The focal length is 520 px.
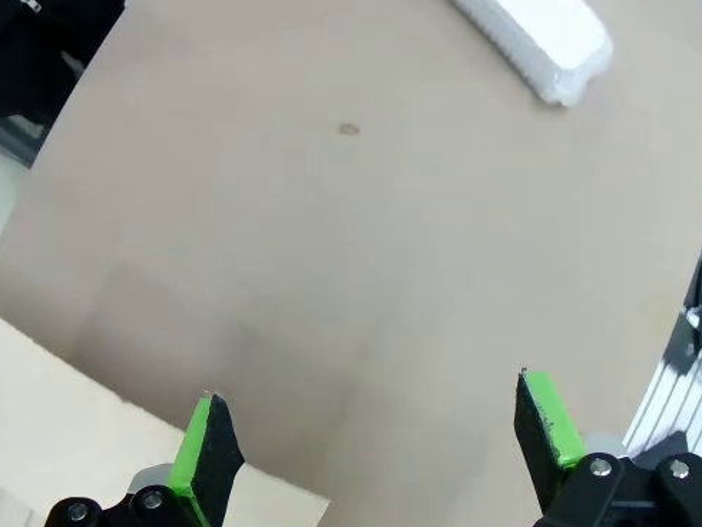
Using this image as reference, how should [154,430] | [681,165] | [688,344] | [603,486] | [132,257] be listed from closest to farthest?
[603,486] → [154,430] → [132,257] → [681,165] → [688,344]

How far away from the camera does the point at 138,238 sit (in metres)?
0.41

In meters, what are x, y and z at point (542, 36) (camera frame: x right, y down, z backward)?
(0.157, -0.185, -0.377)

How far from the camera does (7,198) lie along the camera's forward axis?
126.0cm

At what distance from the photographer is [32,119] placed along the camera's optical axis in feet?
2.29

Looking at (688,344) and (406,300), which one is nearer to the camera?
(406,300)

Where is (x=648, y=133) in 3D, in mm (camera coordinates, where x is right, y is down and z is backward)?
(290, -125, -437)

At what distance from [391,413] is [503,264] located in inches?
6.12

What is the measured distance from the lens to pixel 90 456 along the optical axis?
28.8 cm

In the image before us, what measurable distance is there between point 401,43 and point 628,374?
14.42 inches

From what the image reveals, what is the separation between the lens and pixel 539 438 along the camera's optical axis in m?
0.11

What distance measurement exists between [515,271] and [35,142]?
122.3cm

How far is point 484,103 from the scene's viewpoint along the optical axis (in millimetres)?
428

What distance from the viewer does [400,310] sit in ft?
1.37

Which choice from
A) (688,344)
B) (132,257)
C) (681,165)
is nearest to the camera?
(132,257)

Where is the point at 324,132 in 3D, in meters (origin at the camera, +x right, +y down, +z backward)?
(-0.022, -0.108, -0.419)

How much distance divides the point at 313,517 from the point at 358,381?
0.14 metres

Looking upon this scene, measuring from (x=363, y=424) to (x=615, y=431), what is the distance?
0.24 metres

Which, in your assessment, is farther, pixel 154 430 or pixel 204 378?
pixel 204 378

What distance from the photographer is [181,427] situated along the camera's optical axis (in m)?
0.40

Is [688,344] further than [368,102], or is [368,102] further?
[688,344]

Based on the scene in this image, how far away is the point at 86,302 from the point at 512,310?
14.26 inches

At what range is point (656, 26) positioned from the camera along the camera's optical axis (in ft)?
1.45
